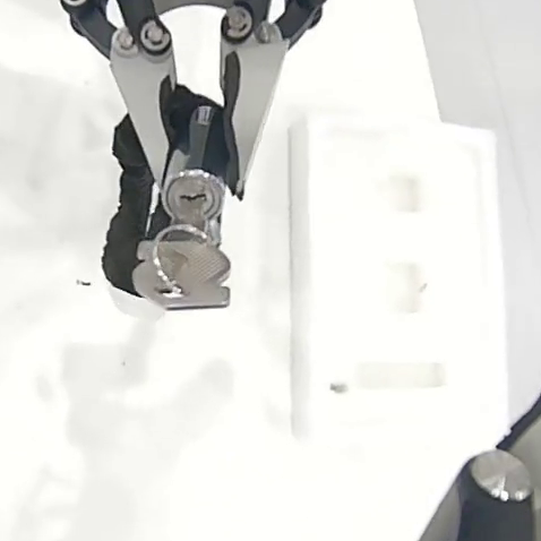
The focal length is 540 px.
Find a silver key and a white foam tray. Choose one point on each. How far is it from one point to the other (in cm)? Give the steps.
Silver key: pixel (181, 277), depth ~ 17.9 cm
White foam tray: pixel (391, 266), depth ~ 50.6 cm
Difference across the image ~ 17.4 cm
Depth difference = 50.6 - 17.9 = 32.7 cm
Distance = sqrt(difference across the image**2 + depth difference**2) = sqrt(17.4**2 + 32.7**2) = 37.0 cm
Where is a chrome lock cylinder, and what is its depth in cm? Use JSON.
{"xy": [194, 194], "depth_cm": 16.6}
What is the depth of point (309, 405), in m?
0.476
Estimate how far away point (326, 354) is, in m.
0.480
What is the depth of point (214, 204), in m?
0.171
